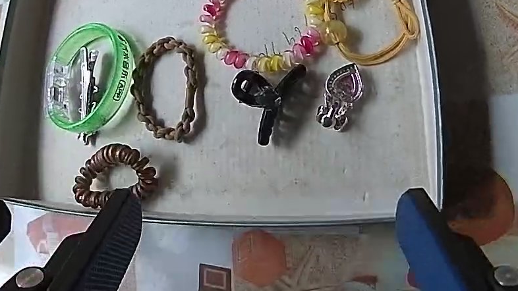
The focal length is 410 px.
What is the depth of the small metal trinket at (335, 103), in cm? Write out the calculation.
Actual span ≈ 3.4 cm
Opposite edges: (324, 127), (355, 64)
Apparent span = √((355 − 324)² + (127 − 64)²) = 70 px
Distance = focal length × actual span ÷ apparent span = 410 × 3.4 ÷ 70 = 19.9 cm
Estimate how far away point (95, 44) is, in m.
0.267
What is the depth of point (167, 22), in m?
0.247
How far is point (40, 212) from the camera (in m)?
0.259
